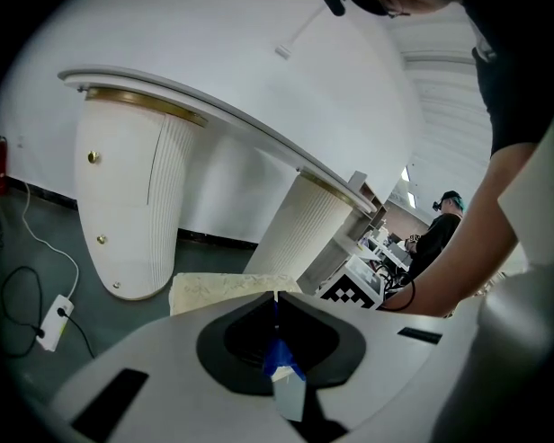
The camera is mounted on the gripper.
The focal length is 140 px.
Of point (x=227, y=115) and point (x=305, y=258), the shallower in depth is point (x=227, y=115).
Comparing point (x=156, y=147) with point (x=225, y=210), the nearer to the camera is point (x=156, y=147).
Point (x=240, y=314) lies at a distance from the seat @ (x=217, y=288) of about 0.225 metres.
Looking at point (x=240, y=314) and point (x=207, y=293), the one further back is point (x=207, y=293).
